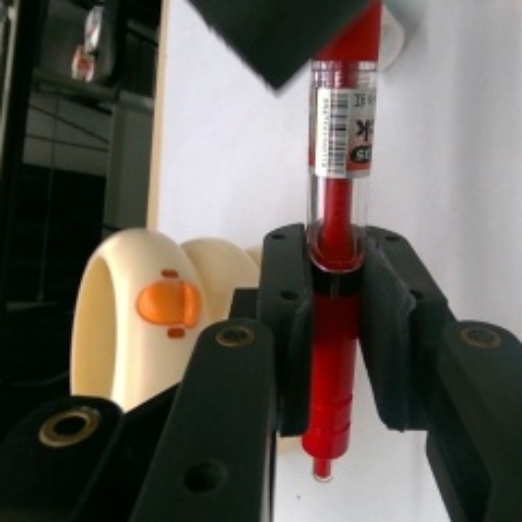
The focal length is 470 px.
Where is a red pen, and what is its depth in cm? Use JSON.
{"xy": [342, 85], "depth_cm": 8.3}
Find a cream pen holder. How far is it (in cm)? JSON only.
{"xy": [157, 286], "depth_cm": 16.4}
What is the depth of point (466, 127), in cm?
17.1
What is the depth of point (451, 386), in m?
0.068
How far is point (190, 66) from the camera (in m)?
0.400
